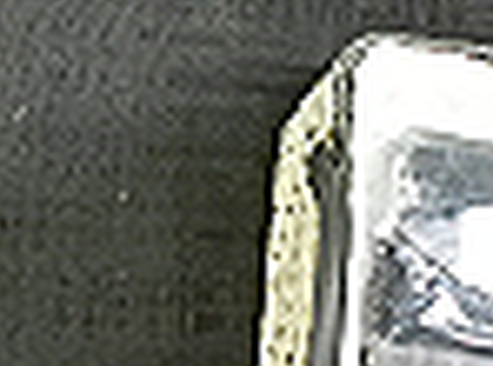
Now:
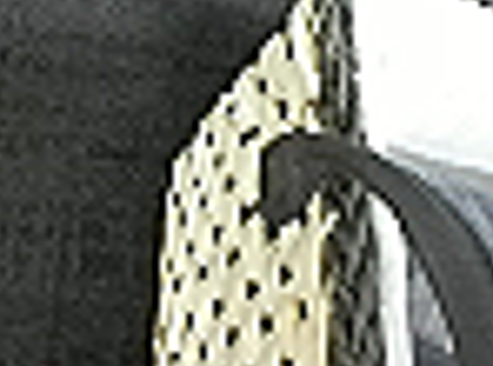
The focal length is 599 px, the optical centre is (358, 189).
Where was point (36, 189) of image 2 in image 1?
[161, 268]
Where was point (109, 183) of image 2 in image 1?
[211, 259]
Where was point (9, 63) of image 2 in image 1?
[139, 176]
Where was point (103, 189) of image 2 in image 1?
[207, 264]
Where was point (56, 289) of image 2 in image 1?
[177, 343]
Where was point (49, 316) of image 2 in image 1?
[174, 364]
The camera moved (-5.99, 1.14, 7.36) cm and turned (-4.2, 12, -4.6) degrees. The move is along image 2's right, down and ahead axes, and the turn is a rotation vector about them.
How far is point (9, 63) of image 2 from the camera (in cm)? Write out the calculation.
In image 1: (139, 176)
Lens distortion: small
With the camera's turn undone = (139, 176) rotated by (4.2, -12, 4.6) degrees = (-15, 103)
Shift in y = 103 - 63 = 40 px
Pixels from centre = 103 - 189 = -86 px
Depth = (focal length · move down - pixels from centre · move ahead) / shift = (599 · 1.14 - (-86) · 7.36) / 40 = (682.86 - (-632.96)) / 40 = 1315.82 / 40 = 32.9 cm
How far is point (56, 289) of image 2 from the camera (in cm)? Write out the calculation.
In image 1: (177, 343)
Lens distortion: small
With the camera's turn undone = (177, 343) rotated by (4.2, -12, 4.6) degrees = (21, 288)
Shift in x = 21 - 56 = -35 px
Pixels from centre = 21 - 358 = -337 px
Depth = (focal length · move right - pixels from centre · move ahead) / shift = (599 · (-5.99) - (-337) · 7.36) / (-35) = (-3588.01 - (-2480.32)) / (-35) = -1107.69 / (-35) = 31.6 cm
